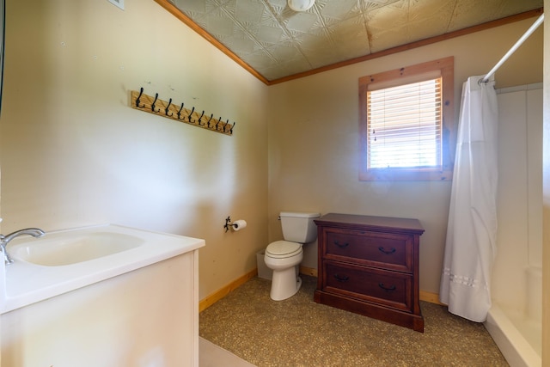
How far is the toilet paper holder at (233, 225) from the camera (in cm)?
210.4
